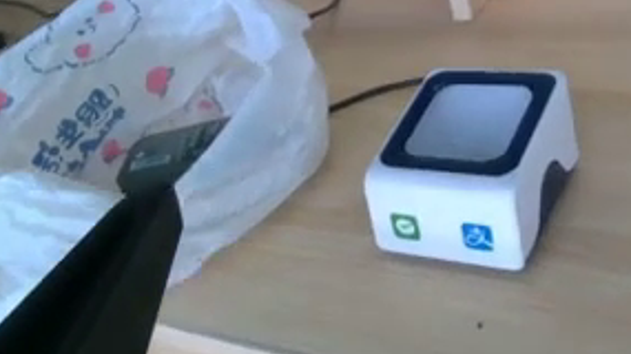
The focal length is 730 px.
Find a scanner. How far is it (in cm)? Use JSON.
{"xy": [468, 169], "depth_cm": 37.8}
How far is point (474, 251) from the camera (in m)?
0.391
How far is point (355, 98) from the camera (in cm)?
58.4
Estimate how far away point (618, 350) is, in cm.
33.8
